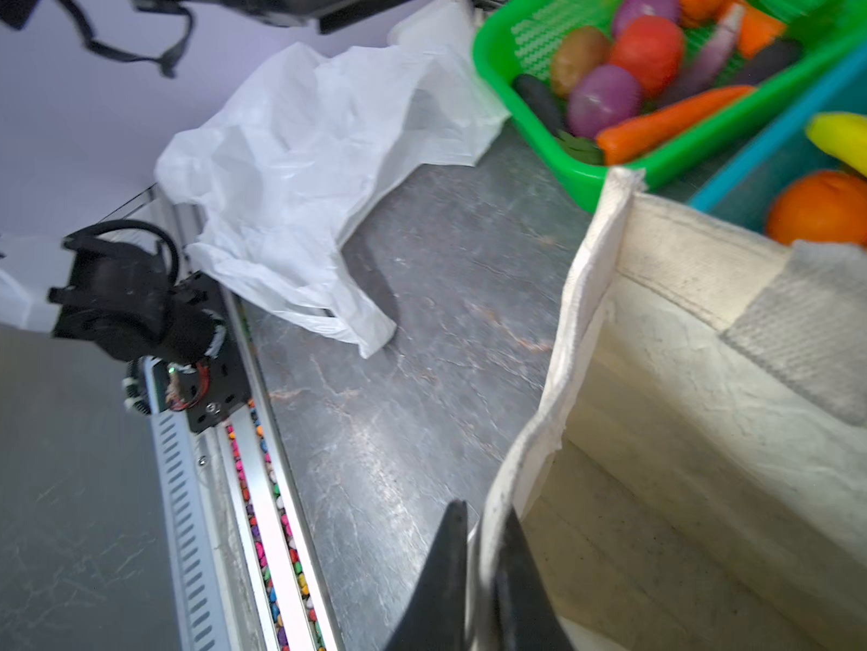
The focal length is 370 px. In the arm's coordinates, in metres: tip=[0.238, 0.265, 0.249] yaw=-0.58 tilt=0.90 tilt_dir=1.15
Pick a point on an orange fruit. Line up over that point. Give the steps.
Orange fruit: at (830, 206)
Going straight down, the gripper lands at: (528, 496)
Error right in the picture ≈ 0.244 m
Error up in the picture ≈ 0.186 m
Picture right, in the arm's axes = (cos(yaw), sin(yaw)) = (cos(-0.58), sin(-0.58)) = (0.836, -0.548)
Picture up, in the arm's axes = (-sin(yaw), cos(yaw)) = (0.548, 0.836)
Move = error right × picture right + error up × picture up = 0.244 × (0.836, -0.548) + 0.186 × (0.548, 0.836) = (0.306, 0.022) m
New position = tip + move = (0.238, 0.265) + (0.306, 0.022) = (0.544, 0.287) m
Length of the move = √(0.306² + 0.022²) = 0.307 m
Already lined up (within 0.02 m)? 0.307 ≥ 0.02, so no
